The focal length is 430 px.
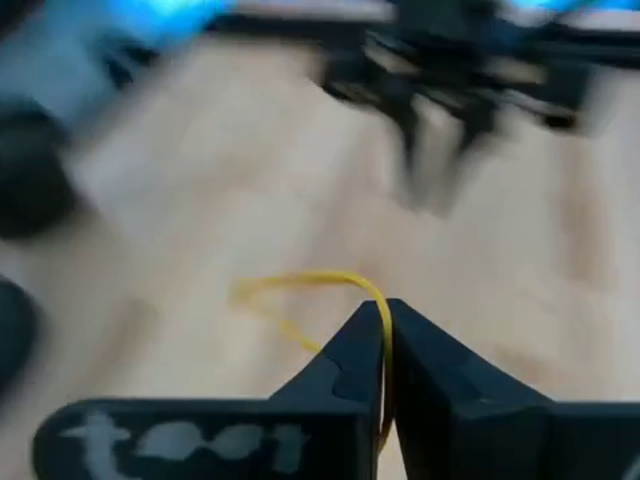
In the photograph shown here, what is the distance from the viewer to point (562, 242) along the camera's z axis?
0.37m

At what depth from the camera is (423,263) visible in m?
0.37

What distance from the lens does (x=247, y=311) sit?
1.200 feet

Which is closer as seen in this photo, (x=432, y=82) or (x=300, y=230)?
(x=432, y=82)

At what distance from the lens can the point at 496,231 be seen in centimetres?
38.7

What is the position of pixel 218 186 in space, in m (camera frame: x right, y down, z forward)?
(-0.111, -0.059, 0.484)

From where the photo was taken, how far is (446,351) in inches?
2.92

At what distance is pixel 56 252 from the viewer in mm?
444

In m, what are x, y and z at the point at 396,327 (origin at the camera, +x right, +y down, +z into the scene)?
(0.016, 0.018, 0.088)

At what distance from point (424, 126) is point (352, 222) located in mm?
148

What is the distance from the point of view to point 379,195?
0.44m

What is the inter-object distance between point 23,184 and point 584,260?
0.47m

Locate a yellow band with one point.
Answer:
[316, 288]

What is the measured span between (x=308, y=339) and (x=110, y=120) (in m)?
0.46

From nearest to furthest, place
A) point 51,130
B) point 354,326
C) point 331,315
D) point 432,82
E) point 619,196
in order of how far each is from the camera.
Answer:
point 354,326, point 432,82, point 331,315, point 619,196, point 51,130

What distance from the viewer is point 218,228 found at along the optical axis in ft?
1.44

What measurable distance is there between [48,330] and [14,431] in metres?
0.09

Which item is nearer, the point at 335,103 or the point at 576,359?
the point at 576,359
